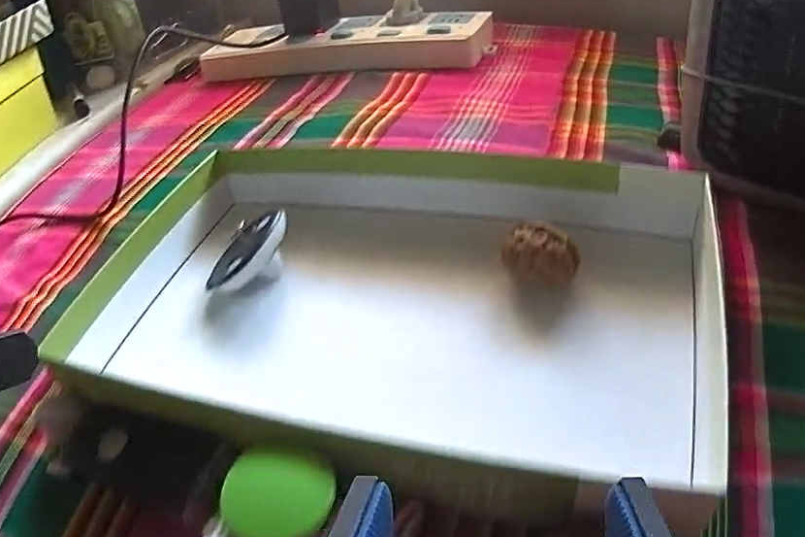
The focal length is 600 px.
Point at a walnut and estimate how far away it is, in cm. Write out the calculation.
Pixel: (540, 250)
Opposite edges: (501, 246), (579, 265)
Apparent span = sqrt((579 - 501)^2 + (265 - 246)^2) = 80 px
Real span: about 3.0 cm
Distance from the camera = focal length * real span / apparent span = 600 * 3.0 / 80 = 22.5 cm
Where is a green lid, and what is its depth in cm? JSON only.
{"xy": [277, 497], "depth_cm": 14.5}
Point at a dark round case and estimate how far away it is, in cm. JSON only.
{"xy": [244, 263], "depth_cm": 22.8}
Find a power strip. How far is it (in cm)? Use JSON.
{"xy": [353, 43], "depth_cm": 40.8}
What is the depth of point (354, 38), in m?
0.414
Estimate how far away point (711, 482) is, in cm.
14.2
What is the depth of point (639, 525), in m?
0.100
